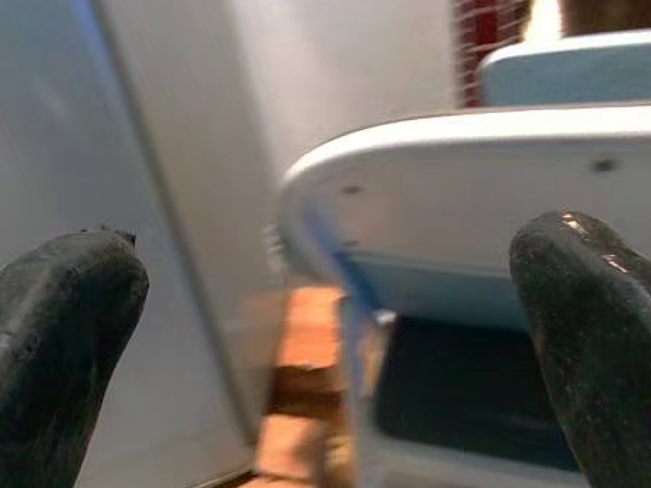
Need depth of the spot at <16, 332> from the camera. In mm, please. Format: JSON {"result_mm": 63}
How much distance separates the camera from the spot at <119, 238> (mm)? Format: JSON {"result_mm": 93}
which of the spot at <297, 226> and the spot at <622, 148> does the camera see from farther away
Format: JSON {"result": "spot at <297, 226>"}
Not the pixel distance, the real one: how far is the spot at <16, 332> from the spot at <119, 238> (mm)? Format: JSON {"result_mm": 32}
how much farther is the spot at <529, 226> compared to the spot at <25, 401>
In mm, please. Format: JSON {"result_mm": 39}
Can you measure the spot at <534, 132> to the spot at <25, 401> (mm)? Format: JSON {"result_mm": 289}
